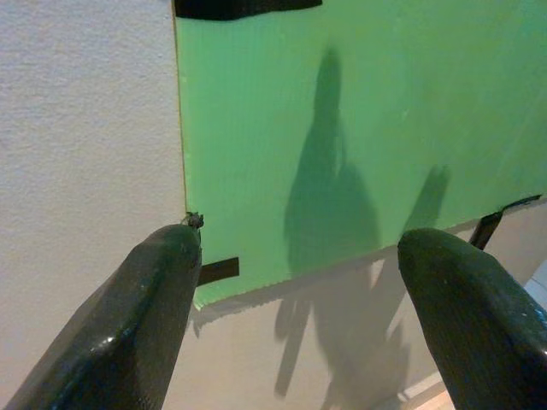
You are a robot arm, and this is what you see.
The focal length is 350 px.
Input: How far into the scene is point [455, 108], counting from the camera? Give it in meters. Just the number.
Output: 0.247
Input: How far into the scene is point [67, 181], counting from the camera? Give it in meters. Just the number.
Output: 0.168
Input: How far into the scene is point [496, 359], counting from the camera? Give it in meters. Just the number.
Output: 0.062
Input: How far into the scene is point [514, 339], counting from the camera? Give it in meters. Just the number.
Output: 0.058
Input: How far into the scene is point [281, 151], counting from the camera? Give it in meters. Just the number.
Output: 0.200
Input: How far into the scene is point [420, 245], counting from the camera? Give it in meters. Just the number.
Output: 0.091
